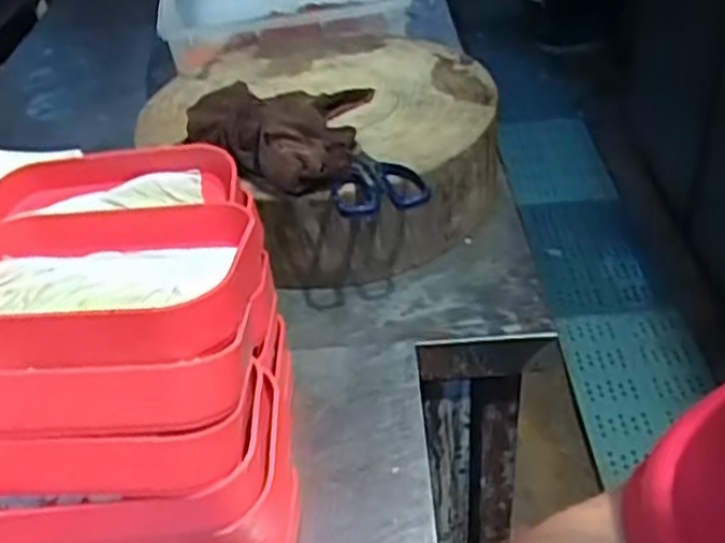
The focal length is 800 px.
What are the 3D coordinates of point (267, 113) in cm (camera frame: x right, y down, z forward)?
(-9.0, -15.1, 75.4)

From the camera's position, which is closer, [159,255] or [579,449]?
[159,255]

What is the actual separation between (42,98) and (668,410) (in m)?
1.370

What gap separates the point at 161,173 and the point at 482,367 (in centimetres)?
35.9

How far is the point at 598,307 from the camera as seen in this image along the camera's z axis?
1.934m

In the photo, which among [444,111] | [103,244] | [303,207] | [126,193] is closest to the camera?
[103,244]

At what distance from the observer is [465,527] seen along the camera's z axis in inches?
36.94

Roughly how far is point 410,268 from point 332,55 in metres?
0.312

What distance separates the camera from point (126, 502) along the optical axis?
42.9 cm

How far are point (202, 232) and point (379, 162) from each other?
299mm

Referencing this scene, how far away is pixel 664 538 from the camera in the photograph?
0.981 feet

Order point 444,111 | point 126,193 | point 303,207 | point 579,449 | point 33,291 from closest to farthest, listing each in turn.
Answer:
point 33,291, point 126,193, point 303,207, point 444,111, point 579,449

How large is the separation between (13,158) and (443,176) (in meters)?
0.563

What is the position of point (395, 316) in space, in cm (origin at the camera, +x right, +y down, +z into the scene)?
(3.3, 4.4, 79.1)

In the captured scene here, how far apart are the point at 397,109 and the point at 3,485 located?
57.7 cm

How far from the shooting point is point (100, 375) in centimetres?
39.3

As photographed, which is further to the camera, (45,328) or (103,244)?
(103,244)

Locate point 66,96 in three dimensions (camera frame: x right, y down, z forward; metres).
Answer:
(-0.502, -0.297, 1.328)

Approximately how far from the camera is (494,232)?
862 millimetres

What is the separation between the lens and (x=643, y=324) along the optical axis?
1797mm

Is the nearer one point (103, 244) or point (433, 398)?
point (103, 244)

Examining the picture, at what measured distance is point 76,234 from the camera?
0.524 metres

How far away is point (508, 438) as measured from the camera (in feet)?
2.879
